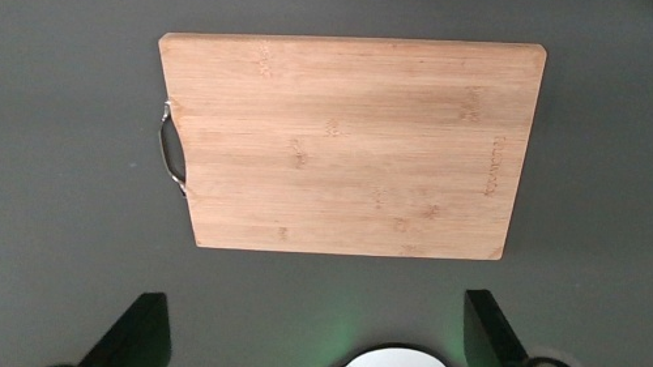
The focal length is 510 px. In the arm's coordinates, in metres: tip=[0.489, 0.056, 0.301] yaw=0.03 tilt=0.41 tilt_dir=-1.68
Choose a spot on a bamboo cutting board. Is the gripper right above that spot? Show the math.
Bamboo cutting board: at (327, 145)
Spot straight below the gripper: (357, 35)
Error right in the image ≈ -0.030 m
Error up in the image ≈ -0.104 m
Image right, in the arm's axes = (cos(yaw), sin(yaw)) = (cos(0.03), sin(0.03)) = (1.000, 0.030)
Image up, in the arm's axes = (-sin(yaw), cos(yaw)) = (-0.030, 1.000)
Move = error right × image right + error up × image up = -0.030 × (1.000, 0.030) + (-0.104) × (-0.030, 1.000) = (-0.027, -0.105) m
New position = tip + move = (0.489, 0.056) + (-0.027, -0.105) = (0.462, -0.049) m
Length of the move = √((-0.027)² + (-0.105)²) = 0.108 m
Lined up (within 0.02 m)? 0.108 ≥ 0.02, so no
